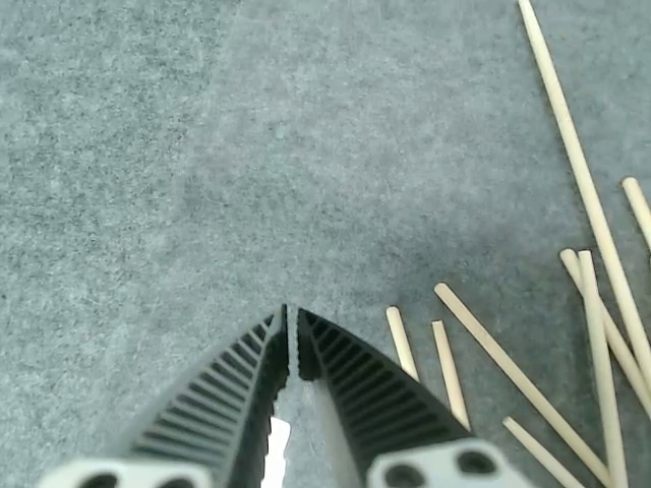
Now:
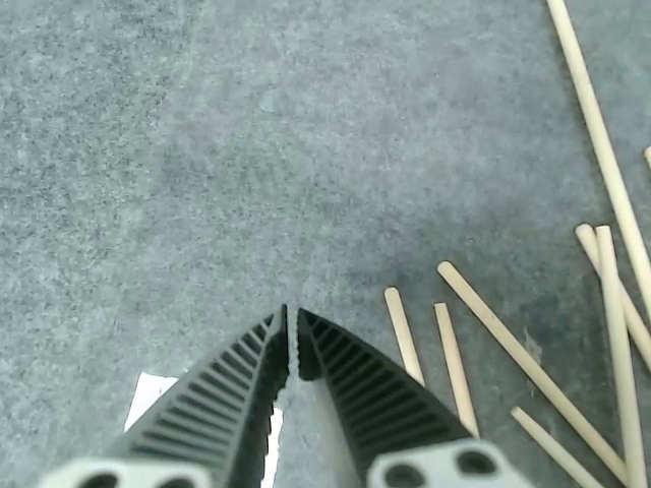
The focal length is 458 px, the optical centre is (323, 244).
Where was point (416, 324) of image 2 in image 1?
[415, 340]
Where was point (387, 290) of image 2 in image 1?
[388, 309]
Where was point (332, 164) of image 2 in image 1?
[337, 193]
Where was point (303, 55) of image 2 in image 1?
[311, 95]
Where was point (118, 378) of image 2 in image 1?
[141, 390]
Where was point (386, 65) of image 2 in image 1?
[386, 104]
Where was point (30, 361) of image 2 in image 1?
[59, 374]
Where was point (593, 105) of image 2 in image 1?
[574, 140]
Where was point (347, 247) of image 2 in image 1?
[351, 269]
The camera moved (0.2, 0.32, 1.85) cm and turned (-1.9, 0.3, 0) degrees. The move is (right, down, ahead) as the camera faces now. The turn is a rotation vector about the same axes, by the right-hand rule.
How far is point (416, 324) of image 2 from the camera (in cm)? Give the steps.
Same point in image 1: (415, 340)
Lens distortion: small
Without the rotation = (415, 340) rotated by (1.9, -0.3, 0) degrees = (412, 324)
Disparity in x = 412 − 416 = -4 px, too small to triangulate
Depth by eye ≈ 18.8 cm
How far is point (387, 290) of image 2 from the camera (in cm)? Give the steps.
Same point in image 1: (388, 309)
Lens distortion: small
Without the rotation = (388, 309) rotated by (1.9, -0.3, 0) degrees = (385, 294)
Disparity in y = 294 − 290 = 4 px, too small to triangulate
Depth by eye ≈ 18.9 cm
